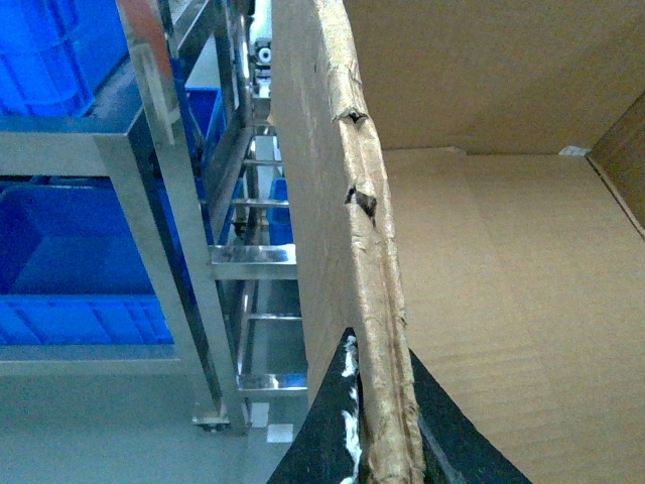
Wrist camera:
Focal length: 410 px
Range to the point at column 618, row 117, in centimetres? Number only.
Answer:
35.6
Give the depth of the point at column 527, row 160 relative to the camera. Report lengths in centimetres. Number only.
Answer:
38.4
How much distance separates the camera from the point at column 337, row 352, in centimetres? Number only.
Answer:
8.0
Find the depth of the point at column 78, row 20. Report lengths in centimetres. Number only.
Answer:
50.7
Please report the distance between the lens and the point at column 497, row 210. Report lengths in centimetres. Number only.
Answer:
34.7
I'd like the distance from the camera to the point at column 419, row 451. Report lengths in centimetres. Number only.
Answer:
6.9
The point at column 497, row 210 to the point at column 527, row 160, how far, in centimetres? Number only.
Answer:
7.5
The point at column 630, row 432 — depth, in centimetres? Number only.
Answer:
26.2
